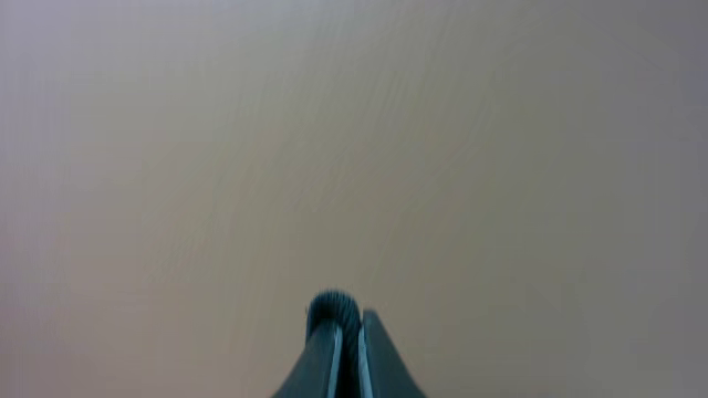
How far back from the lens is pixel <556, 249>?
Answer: 31.9 cm
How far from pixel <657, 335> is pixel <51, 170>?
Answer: 58.2 cm
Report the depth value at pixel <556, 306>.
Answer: 33.7 cm
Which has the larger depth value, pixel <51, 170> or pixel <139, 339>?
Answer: pixel <139, 339>
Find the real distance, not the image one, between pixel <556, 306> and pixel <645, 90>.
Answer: 19.9 cm
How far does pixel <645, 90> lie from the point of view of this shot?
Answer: 27.6 cm
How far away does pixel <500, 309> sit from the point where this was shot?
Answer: 34.0 cm
